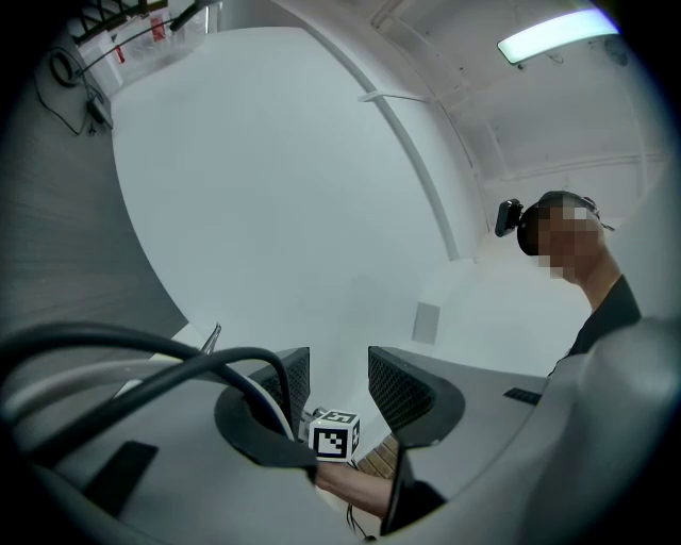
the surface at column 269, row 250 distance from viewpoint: 52.8 centimeters
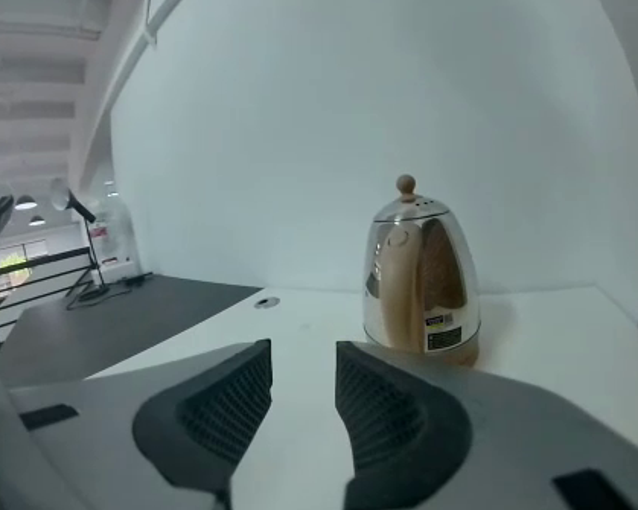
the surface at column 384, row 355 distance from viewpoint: 10.2 centimeters
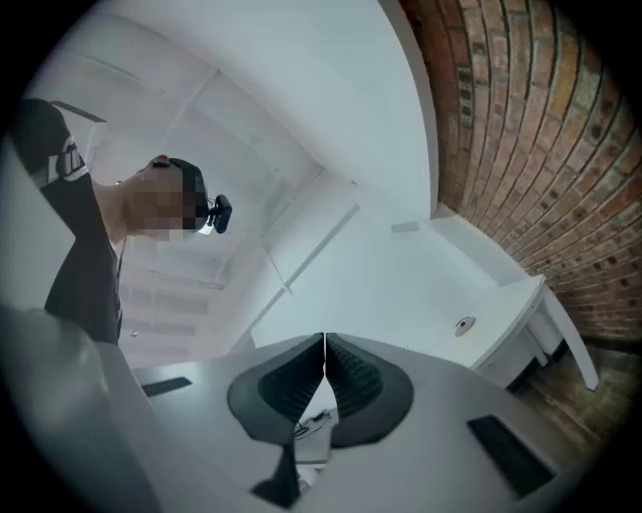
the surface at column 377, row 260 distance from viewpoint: 125.2 centimeters
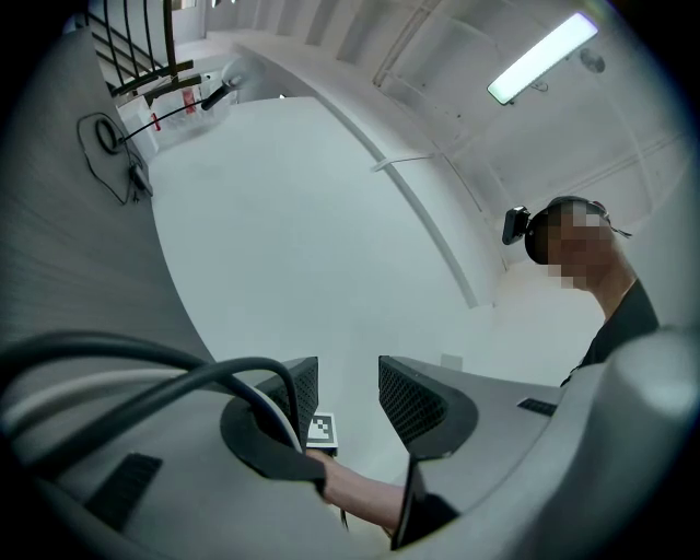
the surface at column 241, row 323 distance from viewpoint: 54.2 centimeters
